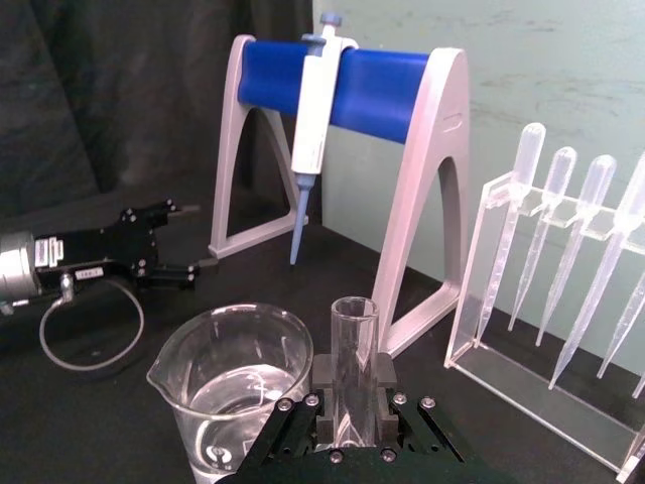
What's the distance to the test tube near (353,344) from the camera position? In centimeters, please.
13.9
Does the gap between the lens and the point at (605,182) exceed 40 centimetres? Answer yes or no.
No
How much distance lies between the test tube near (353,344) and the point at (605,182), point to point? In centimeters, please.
21.7
